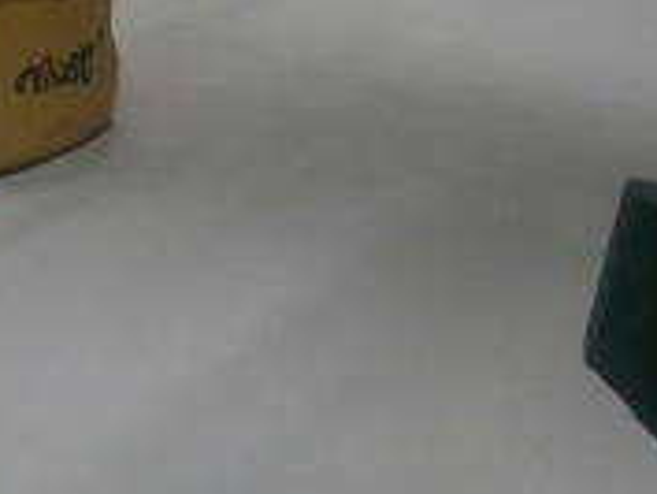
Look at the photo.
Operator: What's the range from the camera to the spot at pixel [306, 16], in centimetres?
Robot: 41.2 centimetres from the camera.
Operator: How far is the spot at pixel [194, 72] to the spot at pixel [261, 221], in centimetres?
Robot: About 11.4 centimetres, straight-line.
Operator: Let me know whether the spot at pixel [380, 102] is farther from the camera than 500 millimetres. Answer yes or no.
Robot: No
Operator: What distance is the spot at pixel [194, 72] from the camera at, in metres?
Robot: Roughly 0.341 metres from the viewpoint.
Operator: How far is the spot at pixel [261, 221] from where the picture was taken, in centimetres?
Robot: Roughly 25.5 centimetres from the viewpoint.
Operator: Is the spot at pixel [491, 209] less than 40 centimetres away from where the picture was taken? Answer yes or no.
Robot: Yes
